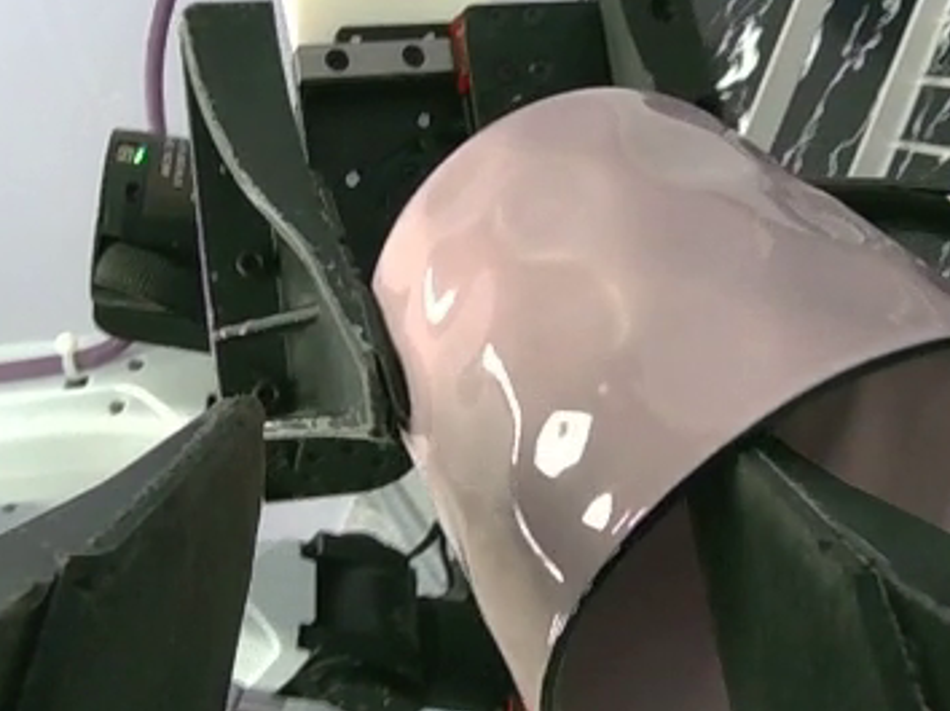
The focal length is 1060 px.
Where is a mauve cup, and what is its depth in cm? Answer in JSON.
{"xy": [615, 291], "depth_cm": 14.1}
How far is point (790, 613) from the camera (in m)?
0.095
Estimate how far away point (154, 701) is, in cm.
9.9
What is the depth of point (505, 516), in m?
0.143
